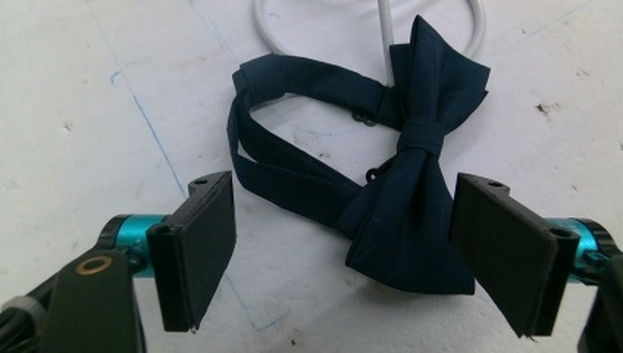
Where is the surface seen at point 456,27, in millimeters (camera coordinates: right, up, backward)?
(86, 89, -189)

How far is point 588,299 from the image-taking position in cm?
11.9

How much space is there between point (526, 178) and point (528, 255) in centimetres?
9.4

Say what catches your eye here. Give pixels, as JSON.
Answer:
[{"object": "bow tie", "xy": [412, 199]}]

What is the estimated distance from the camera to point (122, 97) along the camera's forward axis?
0.159 m

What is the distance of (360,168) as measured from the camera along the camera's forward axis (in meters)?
0.144

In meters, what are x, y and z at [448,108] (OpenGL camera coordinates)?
(0.060, 0.030, -0.140)

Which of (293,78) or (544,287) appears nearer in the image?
(544,287)

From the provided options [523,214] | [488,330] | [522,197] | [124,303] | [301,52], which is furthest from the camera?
[301,52]

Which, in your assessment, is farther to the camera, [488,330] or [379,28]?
[379,28]

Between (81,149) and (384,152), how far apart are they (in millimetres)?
139

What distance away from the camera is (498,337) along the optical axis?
0.114m

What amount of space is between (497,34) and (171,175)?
0.197 m

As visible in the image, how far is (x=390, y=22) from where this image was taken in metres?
0.188

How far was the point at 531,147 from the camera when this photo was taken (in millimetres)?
152

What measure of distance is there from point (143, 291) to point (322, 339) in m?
0.067

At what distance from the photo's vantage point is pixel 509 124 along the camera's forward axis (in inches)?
6.21

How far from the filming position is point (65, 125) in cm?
15.0
